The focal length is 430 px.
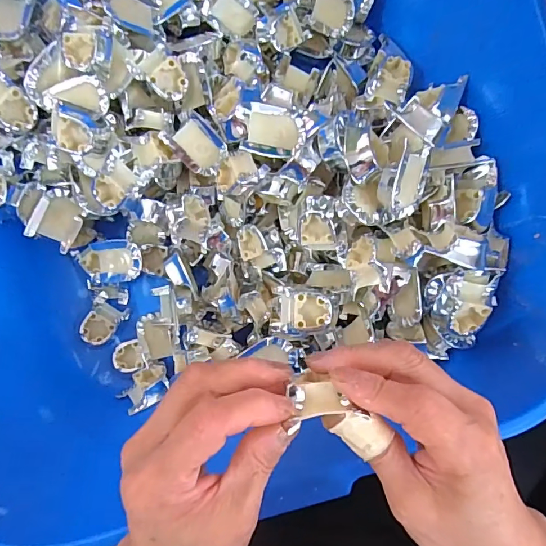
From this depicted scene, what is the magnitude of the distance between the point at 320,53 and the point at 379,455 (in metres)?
0.395

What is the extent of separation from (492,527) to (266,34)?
0.412m

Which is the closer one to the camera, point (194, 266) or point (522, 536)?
point (522, 536)

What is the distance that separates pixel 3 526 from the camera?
0.960 feet

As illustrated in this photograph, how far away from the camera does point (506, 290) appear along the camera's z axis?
1.161 feet

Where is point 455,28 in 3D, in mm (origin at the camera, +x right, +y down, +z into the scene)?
(156, -209, 365)

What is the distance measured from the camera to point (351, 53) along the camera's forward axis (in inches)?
16.73

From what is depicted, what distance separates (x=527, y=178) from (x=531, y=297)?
0.308 ft

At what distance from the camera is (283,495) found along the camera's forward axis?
0.927 ft

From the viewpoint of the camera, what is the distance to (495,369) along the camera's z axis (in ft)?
1.086

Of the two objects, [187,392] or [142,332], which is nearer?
[187,392]

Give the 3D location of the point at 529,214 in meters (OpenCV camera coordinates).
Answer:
(0.203, -0.046, 0.338)

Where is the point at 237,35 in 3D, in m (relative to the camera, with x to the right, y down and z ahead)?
(-0.035, -0.232, 0.417)

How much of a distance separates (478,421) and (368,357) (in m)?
0.053

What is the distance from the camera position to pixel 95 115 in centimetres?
35.2

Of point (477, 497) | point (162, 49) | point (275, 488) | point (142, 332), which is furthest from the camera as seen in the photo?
point (142, 332)

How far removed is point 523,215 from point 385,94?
15.7 centimetres

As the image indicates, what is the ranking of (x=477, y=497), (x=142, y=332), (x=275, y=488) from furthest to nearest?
(x=142, y=332) → (x=275, y=488) → (x=477, y=497)

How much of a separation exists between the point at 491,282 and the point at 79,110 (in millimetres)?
352

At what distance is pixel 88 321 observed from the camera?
1.388ft

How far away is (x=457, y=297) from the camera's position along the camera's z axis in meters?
0.323

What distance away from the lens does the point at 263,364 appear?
20.7 centimetres
